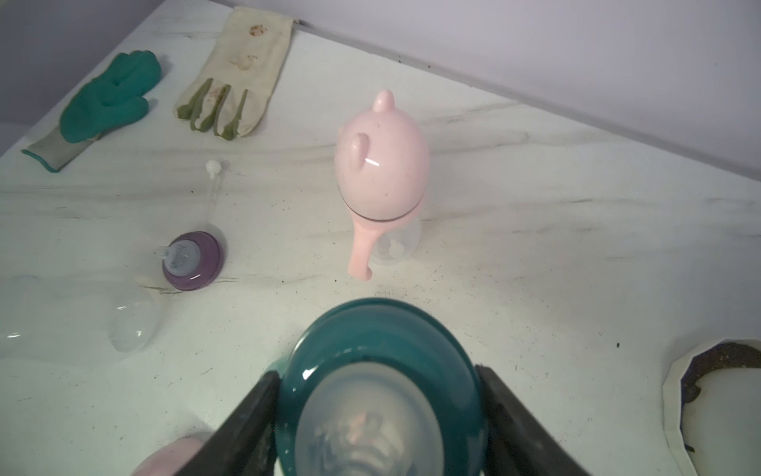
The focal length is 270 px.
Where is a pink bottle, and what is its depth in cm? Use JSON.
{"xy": [381, 147], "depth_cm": 15.9}
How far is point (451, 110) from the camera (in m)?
0.392
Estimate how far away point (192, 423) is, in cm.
27.5
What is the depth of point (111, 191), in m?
0.380
